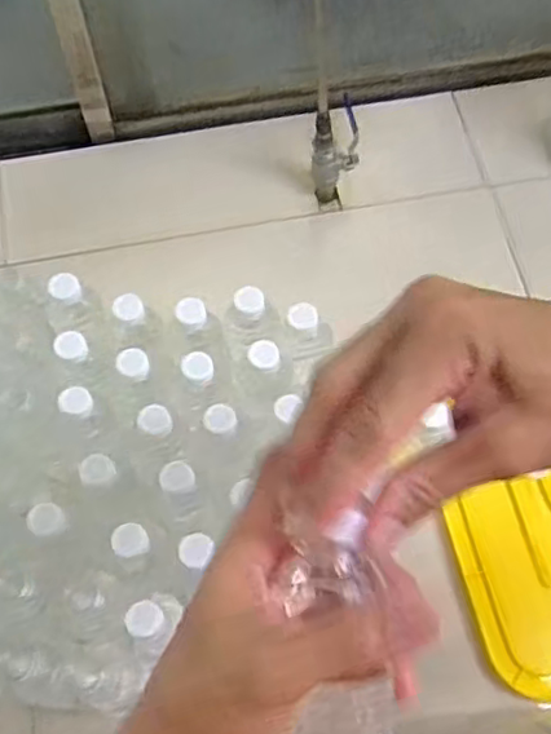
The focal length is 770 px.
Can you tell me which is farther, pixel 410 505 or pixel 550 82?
pixel 550 82

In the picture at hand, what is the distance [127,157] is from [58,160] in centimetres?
9.0

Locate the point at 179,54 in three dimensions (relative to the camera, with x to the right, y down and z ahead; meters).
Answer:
(-0.117, -0.378, 0.948)

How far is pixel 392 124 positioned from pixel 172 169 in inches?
12.20

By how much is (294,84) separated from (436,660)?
0.692 meters

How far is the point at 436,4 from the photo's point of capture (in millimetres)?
930

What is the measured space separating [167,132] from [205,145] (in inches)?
2.23

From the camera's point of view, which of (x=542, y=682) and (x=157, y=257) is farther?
(x=157, y=257)

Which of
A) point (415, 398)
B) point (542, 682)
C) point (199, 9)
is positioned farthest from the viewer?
point (199, 9)

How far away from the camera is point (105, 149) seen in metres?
1.030

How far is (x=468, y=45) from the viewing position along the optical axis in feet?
3.199

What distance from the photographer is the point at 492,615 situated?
739 millimetres

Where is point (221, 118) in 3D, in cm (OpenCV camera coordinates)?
(-7.0, -32.6, 102.3)

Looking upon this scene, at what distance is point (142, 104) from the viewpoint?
3.269 feet

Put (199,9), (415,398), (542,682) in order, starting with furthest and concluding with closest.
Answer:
(199,9) → (542,682) → (415,398)

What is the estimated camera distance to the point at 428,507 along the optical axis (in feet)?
0.929

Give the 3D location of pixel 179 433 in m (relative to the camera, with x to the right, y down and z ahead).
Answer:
(-0.088, 0.062, 0.705)

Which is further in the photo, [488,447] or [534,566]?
[534,566]

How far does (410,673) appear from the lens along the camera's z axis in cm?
30.8

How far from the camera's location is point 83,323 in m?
0.753

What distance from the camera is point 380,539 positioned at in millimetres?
281

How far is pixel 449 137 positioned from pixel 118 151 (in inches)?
17.48

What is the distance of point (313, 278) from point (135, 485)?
0.431m
